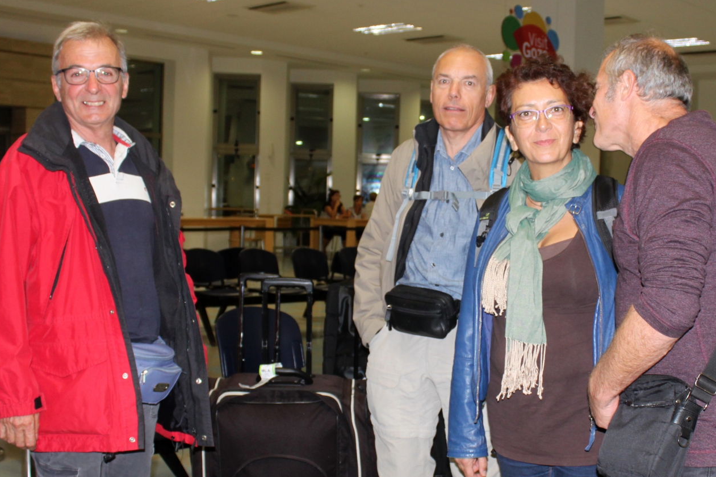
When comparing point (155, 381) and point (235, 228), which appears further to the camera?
point (235, 228)

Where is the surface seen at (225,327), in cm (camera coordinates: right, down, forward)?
(-56, 38, 366)

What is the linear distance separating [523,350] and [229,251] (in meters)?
5.95

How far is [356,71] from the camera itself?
1856 centimetres

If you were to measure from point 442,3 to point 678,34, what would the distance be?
13.2 ft

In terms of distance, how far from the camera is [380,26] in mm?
13784

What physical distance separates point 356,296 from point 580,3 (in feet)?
26.9

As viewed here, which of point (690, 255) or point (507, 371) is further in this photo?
point (507, 371)

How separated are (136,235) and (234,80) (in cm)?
1602

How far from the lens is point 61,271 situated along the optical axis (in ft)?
6.82

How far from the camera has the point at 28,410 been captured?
6.59ft

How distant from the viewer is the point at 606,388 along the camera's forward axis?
1.55 meters

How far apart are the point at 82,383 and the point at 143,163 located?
2.02 feet

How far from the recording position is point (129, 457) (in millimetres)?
2272

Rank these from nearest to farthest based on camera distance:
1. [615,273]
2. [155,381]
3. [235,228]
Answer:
1. [615,273]
2. [155,381]
3. [235,228]

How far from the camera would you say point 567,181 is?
1882mm

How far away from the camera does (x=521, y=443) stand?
186 cm

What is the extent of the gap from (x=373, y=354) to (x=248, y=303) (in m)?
4.28

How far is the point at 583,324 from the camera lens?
1.82 m

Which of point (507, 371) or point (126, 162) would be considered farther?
point (126, 162)

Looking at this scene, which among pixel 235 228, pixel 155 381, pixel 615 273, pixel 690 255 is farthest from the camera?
pixel 235 228

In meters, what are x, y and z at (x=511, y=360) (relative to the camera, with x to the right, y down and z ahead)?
(0.34, 0.27, 1.84)

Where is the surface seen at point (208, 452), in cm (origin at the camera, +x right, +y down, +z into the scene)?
(-45, 64, 259)
